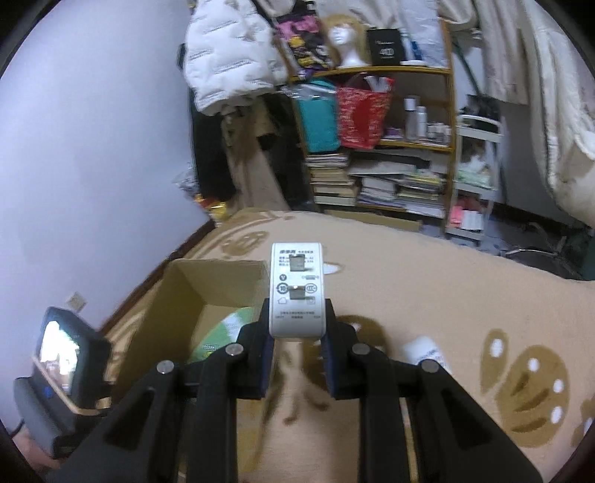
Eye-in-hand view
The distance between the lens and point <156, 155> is 0.940 metres.
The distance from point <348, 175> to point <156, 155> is 0.965 metres.
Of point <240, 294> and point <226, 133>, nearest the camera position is point <240, 294>.
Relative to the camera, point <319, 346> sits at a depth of 0.277 metres.
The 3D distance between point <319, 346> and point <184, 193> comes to 1.171 metres.
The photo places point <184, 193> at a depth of 1.144 metres.
